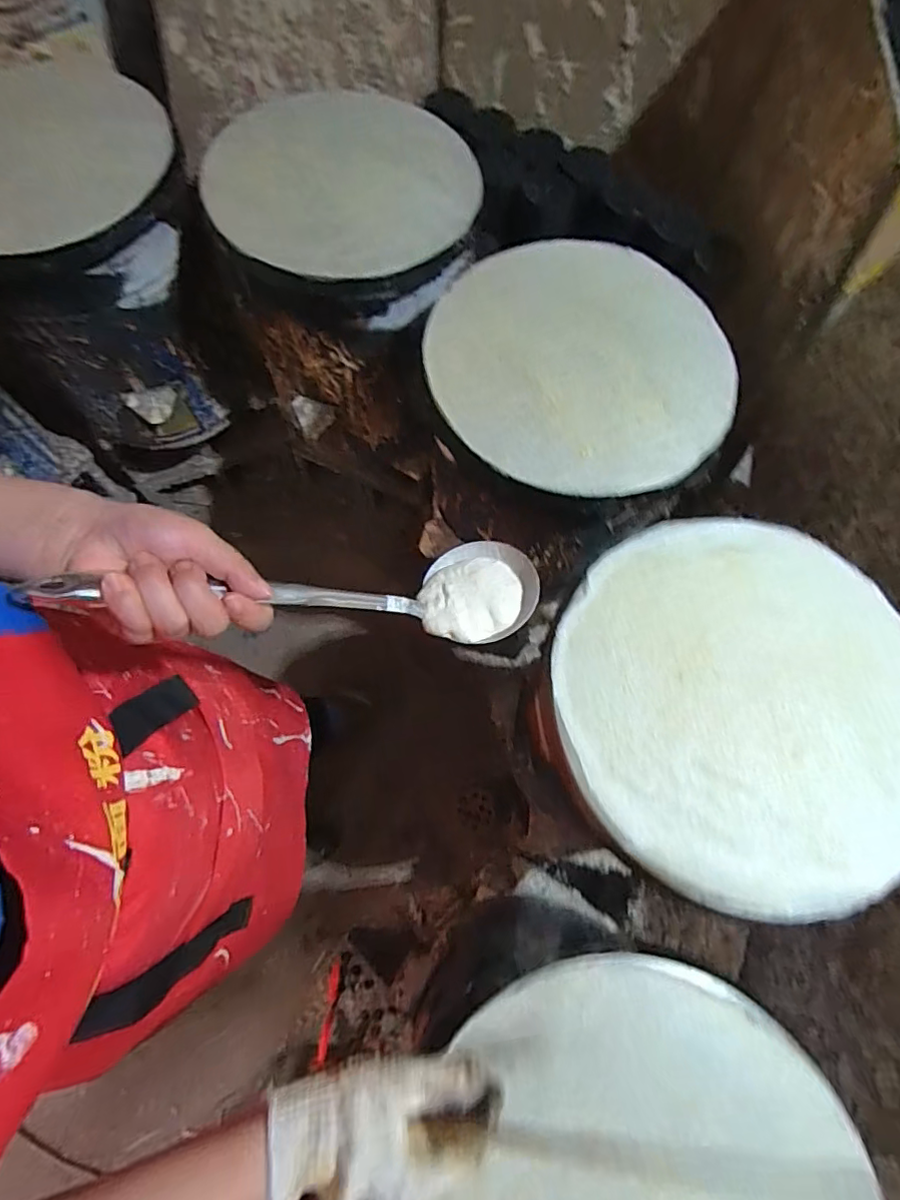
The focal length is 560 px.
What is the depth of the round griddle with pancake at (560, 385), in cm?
70.5
